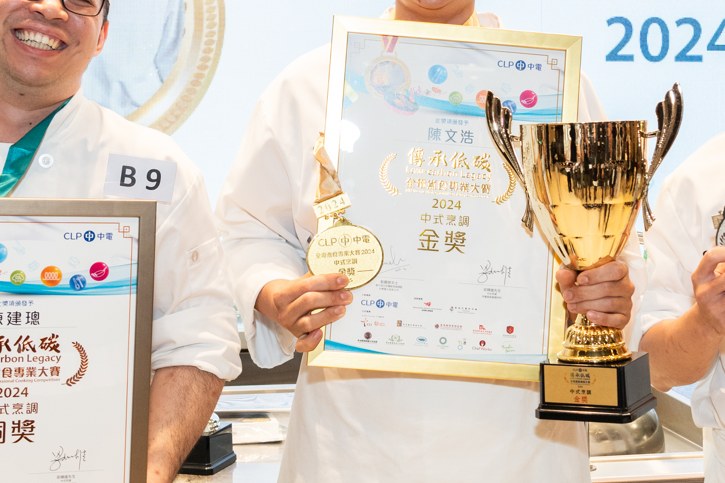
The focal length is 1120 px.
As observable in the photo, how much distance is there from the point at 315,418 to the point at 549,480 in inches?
14.7

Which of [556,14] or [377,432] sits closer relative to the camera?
[377,432]

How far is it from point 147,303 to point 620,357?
2.06 ft

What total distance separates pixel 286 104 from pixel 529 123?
0.45 m

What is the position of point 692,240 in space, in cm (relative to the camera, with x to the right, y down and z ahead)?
(53, 0, 177)

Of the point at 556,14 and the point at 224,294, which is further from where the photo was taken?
the point at 556,14

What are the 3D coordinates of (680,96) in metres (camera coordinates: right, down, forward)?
(0.39, -0.18, 1.35)

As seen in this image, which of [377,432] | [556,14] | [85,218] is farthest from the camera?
[556,14]

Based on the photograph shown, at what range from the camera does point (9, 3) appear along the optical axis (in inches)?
60.7

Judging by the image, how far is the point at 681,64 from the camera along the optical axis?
469 centimetres

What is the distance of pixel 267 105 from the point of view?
183cm

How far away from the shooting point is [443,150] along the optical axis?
65.2 inches

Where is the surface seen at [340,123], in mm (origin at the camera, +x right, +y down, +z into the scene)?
(-32, -176, 1660)

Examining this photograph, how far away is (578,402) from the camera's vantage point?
1500 mm

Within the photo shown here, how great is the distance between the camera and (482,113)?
5.43 feet

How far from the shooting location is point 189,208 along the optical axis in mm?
1632

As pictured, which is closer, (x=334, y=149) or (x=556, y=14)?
(x=334, y=149)

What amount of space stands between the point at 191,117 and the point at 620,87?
1780mm

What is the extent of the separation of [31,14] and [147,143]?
0.24 m

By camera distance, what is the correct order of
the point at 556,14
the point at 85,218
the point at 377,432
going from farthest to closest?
the point at 556,14 > the point at 377,432 > the point at 85,218

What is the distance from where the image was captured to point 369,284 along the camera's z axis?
1.63m

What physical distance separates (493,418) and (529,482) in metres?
0.11

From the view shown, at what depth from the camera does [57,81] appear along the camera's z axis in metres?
1.59
